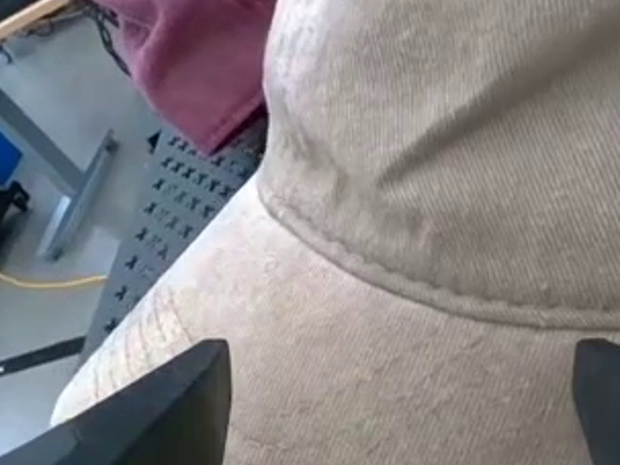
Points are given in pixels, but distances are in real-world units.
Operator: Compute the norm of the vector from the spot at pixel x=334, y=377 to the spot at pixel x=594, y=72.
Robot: 74 mm
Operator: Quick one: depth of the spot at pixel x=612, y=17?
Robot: 108 mm
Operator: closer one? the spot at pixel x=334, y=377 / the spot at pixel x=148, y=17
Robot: the spot at pixel x=334, y=377
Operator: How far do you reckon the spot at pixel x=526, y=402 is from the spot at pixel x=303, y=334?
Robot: 45 mm
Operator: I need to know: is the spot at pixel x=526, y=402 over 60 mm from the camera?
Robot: yes
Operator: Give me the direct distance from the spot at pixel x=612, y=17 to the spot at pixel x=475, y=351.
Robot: 63 mm
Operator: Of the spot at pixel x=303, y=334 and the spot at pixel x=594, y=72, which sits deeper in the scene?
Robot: the spot at pixel x=303, y=334
